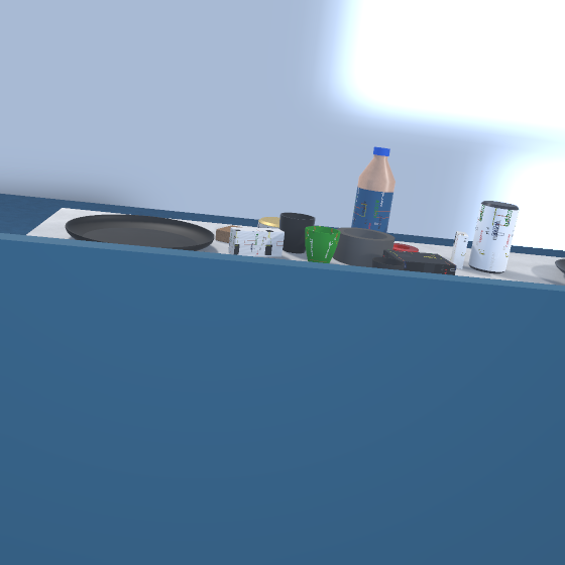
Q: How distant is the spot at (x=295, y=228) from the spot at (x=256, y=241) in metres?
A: 0.082 metres.
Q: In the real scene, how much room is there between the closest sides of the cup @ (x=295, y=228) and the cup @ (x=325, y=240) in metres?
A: 0.018 metres.
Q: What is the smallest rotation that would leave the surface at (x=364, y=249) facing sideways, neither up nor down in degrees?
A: 0 deg.
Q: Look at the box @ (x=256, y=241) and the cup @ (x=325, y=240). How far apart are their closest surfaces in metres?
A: 0.034 metres.
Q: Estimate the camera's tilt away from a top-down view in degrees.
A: 74 deg.
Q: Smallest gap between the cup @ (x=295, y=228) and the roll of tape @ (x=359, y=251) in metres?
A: 0.039 metres.
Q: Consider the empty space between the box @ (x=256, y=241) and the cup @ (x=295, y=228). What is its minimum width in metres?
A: 0.018 metres.
